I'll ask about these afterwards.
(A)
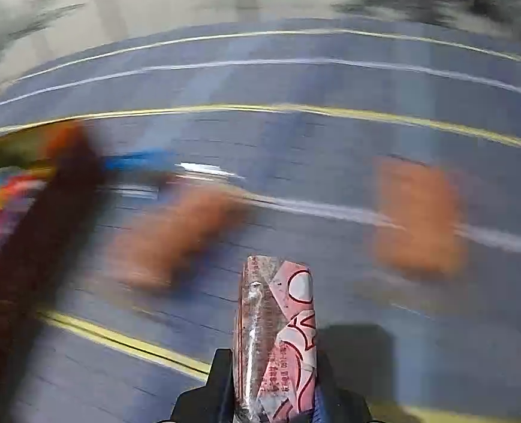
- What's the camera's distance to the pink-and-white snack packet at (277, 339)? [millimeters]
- 98mm
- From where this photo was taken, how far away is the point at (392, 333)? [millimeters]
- 153mm
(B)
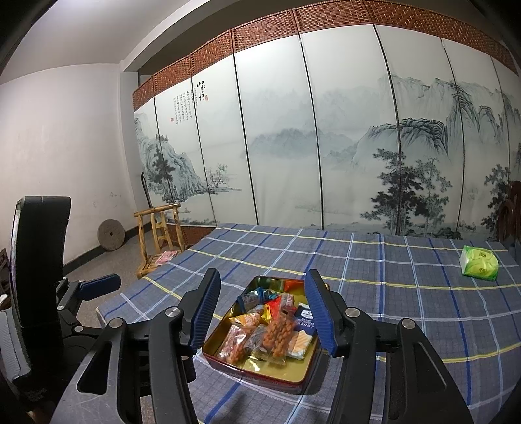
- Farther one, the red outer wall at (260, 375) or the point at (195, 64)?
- the point at (195, 64)
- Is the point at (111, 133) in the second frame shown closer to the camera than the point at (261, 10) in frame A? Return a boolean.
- false
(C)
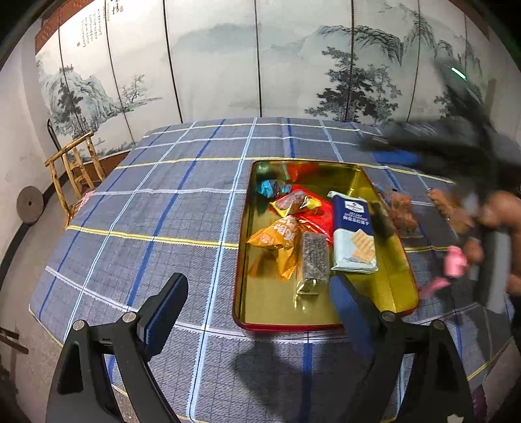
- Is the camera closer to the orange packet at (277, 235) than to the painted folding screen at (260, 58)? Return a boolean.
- true
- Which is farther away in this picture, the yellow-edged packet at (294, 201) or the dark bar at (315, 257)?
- the yellow-edged packet
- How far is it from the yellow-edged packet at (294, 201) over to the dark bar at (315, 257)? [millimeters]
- 89mm
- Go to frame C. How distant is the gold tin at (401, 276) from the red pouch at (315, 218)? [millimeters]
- 139mm
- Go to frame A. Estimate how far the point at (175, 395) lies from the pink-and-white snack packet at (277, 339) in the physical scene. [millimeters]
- 81mm
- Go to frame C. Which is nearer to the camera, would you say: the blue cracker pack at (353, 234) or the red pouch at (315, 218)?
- the blue cracker pack
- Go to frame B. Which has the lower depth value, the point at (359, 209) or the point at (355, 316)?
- the point at (355, 316)
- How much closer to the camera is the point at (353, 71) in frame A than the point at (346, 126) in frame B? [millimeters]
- 654mm
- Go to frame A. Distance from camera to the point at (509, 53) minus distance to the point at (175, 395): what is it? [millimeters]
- 223mm
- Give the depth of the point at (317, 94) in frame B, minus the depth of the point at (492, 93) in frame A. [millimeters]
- 704mm
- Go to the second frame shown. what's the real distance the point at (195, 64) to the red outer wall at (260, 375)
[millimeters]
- 2011mm
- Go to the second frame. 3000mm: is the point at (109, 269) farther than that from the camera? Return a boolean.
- false
